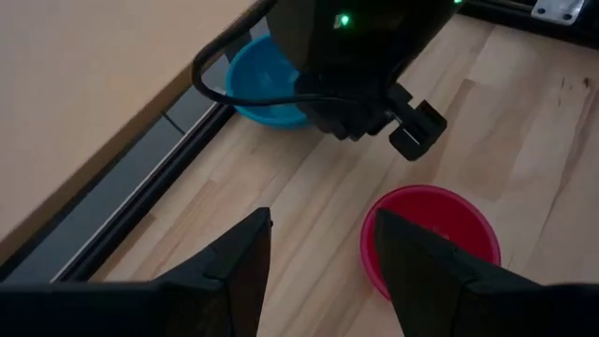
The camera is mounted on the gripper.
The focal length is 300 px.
**Question:** am i right that the spot at 523,172 is further from camera than the spot at 145,63
**Answer:** No

**Question:** i need the depth for the spot at 431,138
Roughly is fine. Tell me briefly.
**Answer:** About 252 millimetres.

**Question:** how far away is the spot at 74,200 from the camera in this shot
Roughly is fine. Tell me briefly.
**Answer:** Approximately 399 millimetres.

